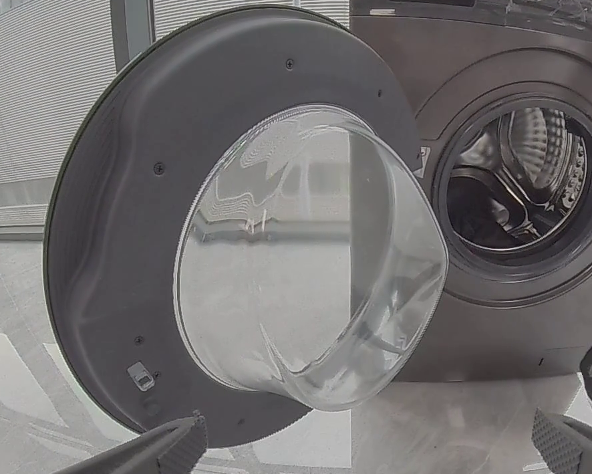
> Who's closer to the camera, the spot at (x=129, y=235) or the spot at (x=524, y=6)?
the spot at (x=129, y=235)
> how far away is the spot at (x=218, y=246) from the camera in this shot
260 mm
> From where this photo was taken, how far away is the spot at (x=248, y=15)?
233 mm
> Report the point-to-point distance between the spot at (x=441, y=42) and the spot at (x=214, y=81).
345 mm
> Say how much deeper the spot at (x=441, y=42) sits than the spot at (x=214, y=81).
182 mm
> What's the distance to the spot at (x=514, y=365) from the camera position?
635 mm
